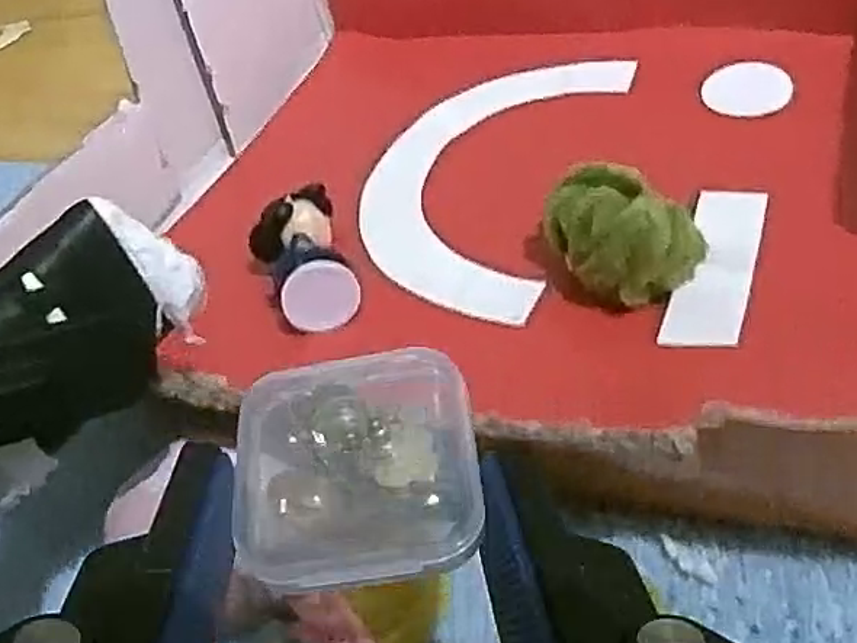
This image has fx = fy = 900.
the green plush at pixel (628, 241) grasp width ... 41 mm
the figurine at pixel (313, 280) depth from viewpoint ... 236 mm
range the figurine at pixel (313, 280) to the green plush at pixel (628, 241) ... 82 mm
